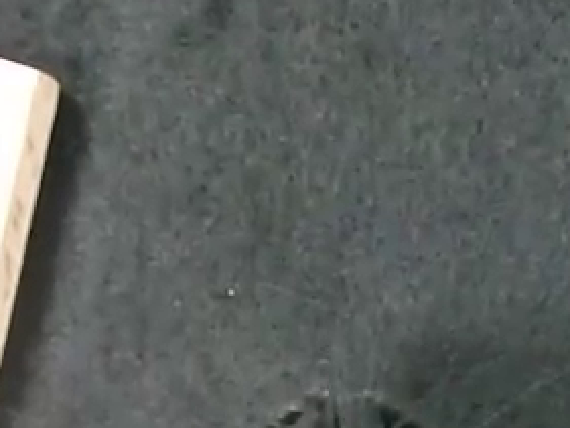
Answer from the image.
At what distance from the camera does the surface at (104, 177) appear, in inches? Around 5.6 in.
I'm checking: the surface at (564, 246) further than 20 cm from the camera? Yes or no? No.
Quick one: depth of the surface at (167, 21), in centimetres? It's roughly 14.2 cm from the lens.
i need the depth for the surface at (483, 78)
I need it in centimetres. 13.6 cm.
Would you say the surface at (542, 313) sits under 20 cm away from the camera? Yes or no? Yes.
